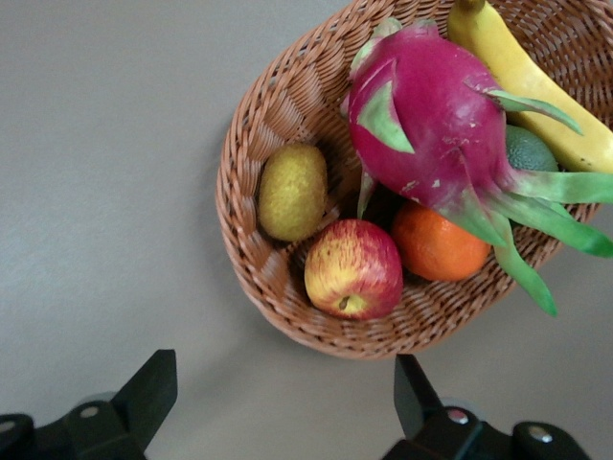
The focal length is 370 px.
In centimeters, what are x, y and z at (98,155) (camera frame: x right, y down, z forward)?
(-16.1, -6.0, 28.1)

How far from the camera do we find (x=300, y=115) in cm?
28.7

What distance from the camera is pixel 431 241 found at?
268mm

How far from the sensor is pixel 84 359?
0.300 meters

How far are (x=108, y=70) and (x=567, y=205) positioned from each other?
0.377 metres

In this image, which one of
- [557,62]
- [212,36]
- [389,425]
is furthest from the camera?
[389,425]

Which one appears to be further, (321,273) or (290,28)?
(290,28)

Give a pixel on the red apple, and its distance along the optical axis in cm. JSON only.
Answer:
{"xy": [352, 269], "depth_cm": 24.7}

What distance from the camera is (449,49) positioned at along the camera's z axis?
22.6cm

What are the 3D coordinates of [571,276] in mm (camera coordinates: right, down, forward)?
(277, 45, 389)

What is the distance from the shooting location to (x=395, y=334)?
29.4 cm

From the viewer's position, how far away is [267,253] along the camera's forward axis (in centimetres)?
27.2

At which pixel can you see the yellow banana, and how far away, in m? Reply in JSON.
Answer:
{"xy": [535, 85], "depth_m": 0.285}

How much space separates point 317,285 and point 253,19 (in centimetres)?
21.2

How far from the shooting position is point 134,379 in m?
0.124

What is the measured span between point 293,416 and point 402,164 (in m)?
0.254

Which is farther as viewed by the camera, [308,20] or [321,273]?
[308,20]

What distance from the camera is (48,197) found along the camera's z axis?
27.8 centimetres

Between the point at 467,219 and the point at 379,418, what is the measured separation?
9.34 inches
